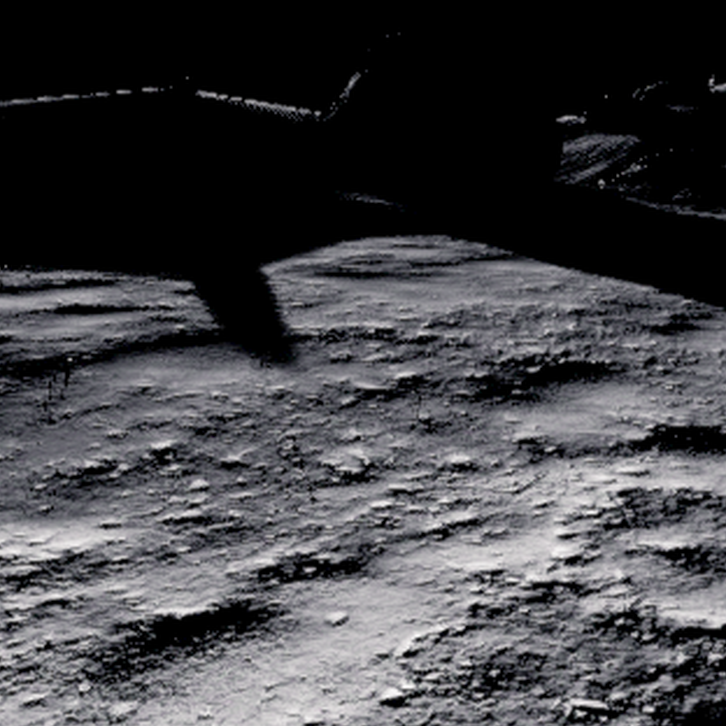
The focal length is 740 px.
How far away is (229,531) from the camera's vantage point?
2341 millimetres

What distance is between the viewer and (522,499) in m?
2.44

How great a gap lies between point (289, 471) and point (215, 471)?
0.95 feet

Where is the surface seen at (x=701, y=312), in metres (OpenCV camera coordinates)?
(2.47, -0.34, 5.30)

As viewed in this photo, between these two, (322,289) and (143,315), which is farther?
(322,289)

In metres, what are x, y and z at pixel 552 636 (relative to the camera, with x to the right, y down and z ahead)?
(0.42, 0.61, 1.55)

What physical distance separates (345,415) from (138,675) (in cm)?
198

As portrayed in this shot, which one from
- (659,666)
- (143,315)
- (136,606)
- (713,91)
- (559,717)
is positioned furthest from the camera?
(713,91)

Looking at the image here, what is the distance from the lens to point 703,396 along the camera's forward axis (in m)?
3.55

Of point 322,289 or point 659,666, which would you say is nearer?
point 659,666

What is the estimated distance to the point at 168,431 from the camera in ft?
10.8

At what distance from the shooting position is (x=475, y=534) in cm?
215

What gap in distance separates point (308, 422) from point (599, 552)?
65.3 inches

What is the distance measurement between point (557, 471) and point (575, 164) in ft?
217

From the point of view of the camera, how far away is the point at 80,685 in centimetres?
149

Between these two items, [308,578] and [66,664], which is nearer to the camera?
[66,664]

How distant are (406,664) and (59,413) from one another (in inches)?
102

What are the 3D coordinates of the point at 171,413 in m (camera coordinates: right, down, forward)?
(-0.87, 0.25, 3.51)

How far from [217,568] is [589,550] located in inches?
40.8

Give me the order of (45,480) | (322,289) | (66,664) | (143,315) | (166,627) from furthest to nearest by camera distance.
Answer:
(322,289), (143,315), (45,480), (166,627), (66,664)

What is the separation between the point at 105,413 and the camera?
354 centimetres

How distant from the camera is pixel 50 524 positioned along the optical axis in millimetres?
2553

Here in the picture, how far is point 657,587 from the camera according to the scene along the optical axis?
176 centimetres
